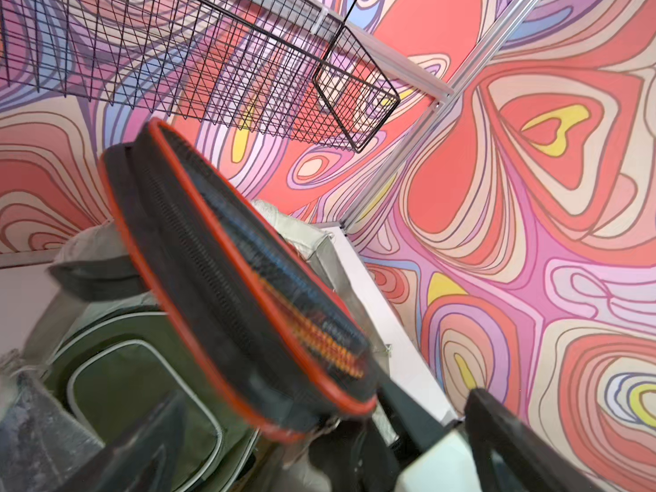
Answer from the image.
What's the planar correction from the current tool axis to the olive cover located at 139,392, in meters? left by 0.176 m, down by 0.166 m
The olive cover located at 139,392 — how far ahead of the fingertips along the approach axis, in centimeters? 13.2 cm
